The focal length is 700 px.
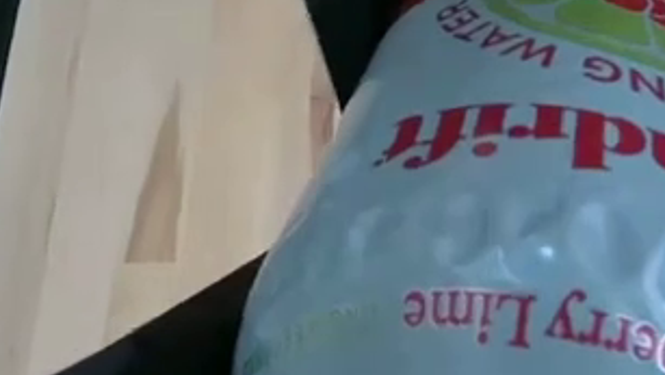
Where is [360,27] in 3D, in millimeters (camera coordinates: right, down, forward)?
(5, -29, 126)

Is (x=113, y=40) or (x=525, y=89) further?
(x=113, y=40)

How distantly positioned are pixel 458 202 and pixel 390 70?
2.9 cm

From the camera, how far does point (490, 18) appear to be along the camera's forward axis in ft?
0.28

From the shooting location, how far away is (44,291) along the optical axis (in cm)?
47.1

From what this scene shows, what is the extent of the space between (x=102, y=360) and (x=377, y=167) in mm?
32

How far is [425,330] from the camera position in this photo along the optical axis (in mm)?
61

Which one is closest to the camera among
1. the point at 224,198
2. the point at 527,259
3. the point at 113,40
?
the point at 527,259

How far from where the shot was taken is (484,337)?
5.8 cm

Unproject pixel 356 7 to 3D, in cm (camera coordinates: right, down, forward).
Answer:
(0.4, -3.2, 12.4)

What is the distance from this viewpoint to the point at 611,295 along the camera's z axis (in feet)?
0.19

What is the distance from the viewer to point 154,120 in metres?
0.48

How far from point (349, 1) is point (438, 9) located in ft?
0.11

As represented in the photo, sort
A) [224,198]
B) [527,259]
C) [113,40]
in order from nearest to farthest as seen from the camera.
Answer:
[527,259] < [224,198] < [113,40]

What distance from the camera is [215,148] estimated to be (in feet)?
1.53

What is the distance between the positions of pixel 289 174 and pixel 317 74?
0.223 ft

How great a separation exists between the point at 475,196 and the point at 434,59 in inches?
0.95

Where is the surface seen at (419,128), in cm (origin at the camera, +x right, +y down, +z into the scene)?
(1.0, -0.6, 7.6)

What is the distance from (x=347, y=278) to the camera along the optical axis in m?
0.07

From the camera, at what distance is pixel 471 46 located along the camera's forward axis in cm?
8.1

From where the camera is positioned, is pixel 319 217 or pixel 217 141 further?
pixel 217 141

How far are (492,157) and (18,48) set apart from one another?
0.52 meters

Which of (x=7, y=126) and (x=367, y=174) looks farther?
(x=7, y=126)
